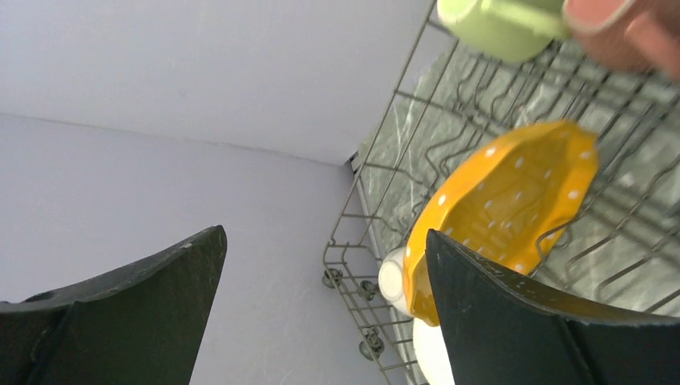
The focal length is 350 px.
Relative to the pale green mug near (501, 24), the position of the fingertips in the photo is lower.
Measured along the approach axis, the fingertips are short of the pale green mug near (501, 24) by 240 millimeters.
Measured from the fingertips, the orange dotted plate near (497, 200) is 171 millimeters away.
